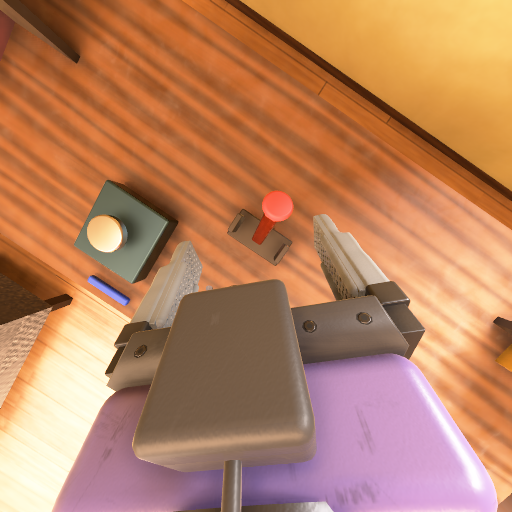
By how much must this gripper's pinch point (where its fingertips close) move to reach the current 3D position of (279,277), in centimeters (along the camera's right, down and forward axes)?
(5.1, 5.5, 25.3)

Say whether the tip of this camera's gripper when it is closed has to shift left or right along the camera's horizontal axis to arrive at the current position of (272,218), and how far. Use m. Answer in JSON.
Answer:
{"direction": "right", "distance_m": 0.020}

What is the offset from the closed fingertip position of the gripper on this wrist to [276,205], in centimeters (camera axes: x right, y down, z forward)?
(2.5, -4.6, 6.2)

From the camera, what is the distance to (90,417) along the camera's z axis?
1.519 metres

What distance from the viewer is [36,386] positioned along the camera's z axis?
1.514 meters

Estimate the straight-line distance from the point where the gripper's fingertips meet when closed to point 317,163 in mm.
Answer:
299

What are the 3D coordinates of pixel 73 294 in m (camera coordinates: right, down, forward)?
(-1.286, 0.271, 1.390)

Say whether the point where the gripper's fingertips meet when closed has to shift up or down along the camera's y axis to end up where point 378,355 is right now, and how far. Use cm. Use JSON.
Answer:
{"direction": "down", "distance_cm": 3.9}

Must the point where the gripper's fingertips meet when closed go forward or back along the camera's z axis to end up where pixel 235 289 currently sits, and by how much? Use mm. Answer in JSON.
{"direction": "back", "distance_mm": 102}

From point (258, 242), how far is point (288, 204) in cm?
12.0

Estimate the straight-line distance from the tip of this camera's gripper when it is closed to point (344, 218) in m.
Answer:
0.295

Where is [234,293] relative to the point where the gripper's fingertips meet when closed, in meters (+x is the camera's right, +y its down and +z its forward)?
(-0.004, 0.021, -0.103)

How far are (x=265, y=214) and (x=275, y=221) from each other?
0.077ft

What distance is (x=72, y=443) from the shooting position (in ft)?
5.129

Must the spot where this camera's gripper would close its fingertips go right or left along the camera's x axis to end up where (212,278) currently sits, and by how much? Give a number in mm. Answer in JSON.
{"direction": "left", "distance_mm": 91}

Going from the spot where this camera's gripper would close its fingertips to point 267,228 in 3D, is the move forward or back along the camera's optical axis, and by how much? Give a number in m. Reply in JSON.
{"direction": "forward", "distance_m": 0.109}

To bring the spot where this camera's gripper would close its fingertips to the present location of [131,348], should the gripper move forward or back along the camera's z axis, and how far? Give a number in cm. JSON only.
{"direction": "back", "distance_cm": 8.5}

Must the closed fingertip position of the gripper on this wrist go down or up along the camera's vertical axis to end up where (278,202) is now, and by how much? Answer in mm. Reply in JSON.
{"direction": "up", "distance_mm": 50}

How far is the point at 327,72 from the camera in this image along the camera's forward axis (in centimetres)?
110.3
